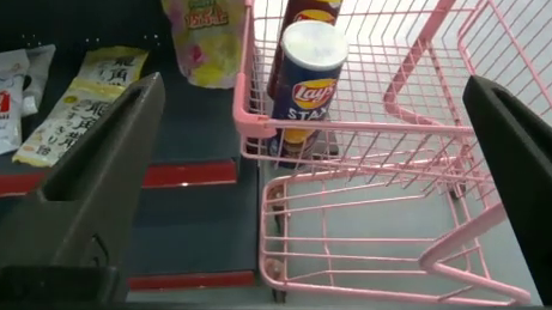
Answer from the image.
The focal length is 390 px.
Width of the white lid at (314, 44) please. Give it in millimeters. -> roughly 68 mm
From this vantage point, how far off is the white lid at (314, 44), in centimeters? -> Estimated at 39.8 cm.
